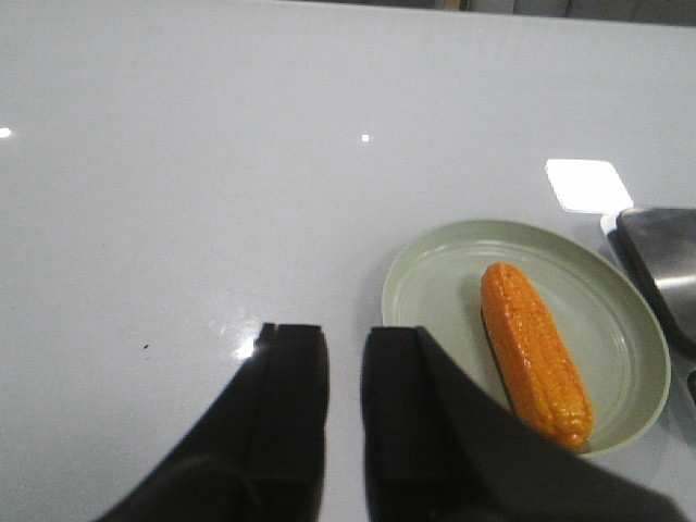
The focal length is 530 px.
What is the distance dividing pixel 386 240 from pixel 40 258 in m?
0.274

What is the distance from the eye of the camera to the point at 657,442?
0.354m

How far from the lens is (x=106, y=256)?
42.2 cm

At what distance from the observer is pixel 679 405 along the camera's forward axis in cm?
37.0

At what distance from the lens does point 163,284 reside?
1.339ft

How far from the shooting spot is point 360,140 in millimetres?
550

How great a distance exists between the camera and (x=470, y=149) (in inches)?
21.82

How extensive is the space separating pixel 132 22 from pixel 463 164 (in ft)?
1.499

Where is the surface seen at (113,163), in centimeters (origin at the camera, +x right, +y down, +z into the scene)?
(-21.7, -6.7, 49.5)

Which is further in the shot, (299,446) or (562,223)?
(562,223)

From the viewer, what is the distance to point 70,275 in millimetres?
406

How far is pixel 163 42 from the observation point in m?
0.647

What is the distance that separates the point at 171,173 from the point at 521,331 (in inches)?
13.14

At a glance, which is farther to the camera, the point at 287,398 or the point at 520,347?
the point at 520,347

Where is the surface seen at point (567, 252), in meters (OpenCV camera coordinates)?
(0.176, 0.013, 0.433)

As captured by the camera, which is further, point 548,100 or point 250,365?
point 548,100

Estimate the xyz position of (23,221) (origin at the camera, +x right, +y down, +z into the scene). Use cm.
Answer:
(-26.6, -1.3, 43.9)

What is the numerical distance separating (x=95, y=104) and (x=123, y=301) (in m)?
0.261

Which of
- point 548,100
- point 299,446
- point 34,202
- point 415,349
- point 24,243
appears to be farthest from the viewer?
point 548,100

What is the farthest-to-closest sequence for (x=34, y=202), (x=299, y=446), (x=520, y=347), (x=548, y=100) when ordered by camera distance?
1. (x=548, y=100)
2. (x=34, y=202)
3. (x=520, y=347)
4. (x=299, y=446)

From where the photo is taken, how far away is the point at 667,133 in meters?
0.605

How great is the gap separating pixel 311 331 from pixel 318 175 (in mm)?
407
